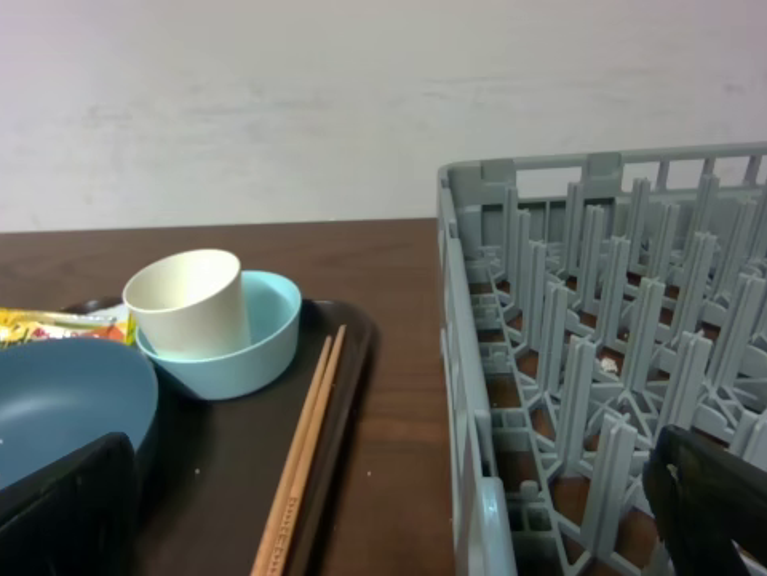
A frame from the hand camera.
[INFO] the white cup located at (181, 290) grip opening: 6.6 centimeters
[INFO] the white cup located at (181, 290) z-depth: 36.1 centimeters
